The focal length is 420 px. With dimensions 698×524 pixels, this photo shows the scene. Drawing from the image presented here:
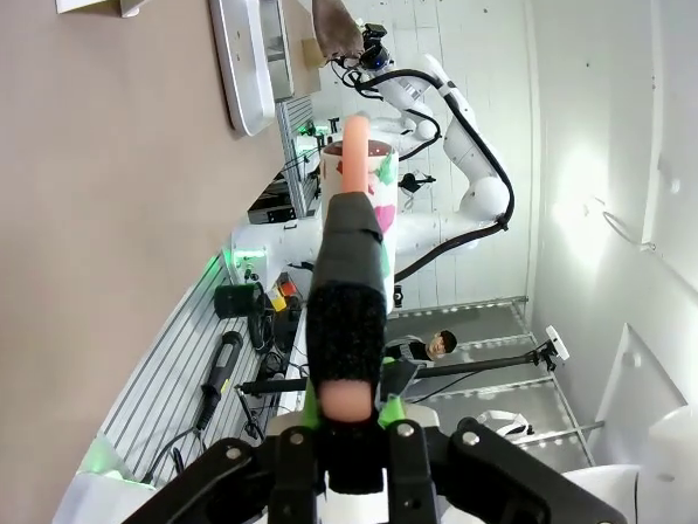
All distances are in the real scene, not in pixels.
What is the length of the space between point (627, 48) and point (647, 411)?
236.3 centimetres

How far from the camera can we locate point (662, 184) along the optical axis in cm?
195.5

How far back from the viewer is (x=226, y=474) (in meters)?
0.091

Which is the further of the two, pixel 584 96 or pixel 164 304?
pixel 584 96

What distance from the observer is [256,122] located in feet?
2.942

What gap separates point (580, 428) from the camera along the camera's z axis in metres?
2.750

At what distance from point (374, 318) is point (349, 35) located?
3.009 feet

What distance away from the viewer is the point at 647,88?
1919 millimetres

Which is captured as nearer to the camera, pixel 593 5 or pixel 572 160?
pixel 593 5

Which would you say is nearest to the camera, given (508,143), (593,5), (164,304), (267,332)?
(164,304)

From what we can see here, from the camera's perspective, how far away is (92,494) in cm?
37.0

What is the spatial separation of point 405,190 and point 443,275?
209.8 cm

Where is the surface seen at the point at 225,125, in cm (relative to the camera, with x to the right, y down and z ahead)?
(-22.4, -24.7, 71.4)

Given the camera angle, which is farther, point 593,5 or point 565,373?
point 565,373

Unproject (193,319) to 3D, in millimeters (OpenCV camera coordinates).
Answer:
(-324, 118, 831)

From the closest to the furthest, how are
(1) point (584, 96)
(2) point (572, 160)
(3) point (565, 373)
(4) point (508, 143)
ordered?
(1) point (584, 96)
(2) point (572, 160)
(3) point (565, 373)
(4) point (508, 143)

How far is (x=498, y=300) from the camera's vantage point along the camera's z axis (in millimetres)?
4775

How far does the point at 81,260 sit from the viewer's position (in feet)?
1.036

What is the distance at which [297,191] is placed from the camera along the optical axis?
2.214 meters

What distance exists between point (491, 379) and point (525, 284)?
5.256 feet

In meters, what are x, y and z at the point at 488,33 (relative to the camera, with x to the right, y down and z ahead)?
(1.363, -2.289, 3.625)

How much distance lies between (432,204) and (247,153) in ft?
11.910

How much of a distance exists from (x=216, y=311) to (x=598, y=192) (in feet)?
9.672
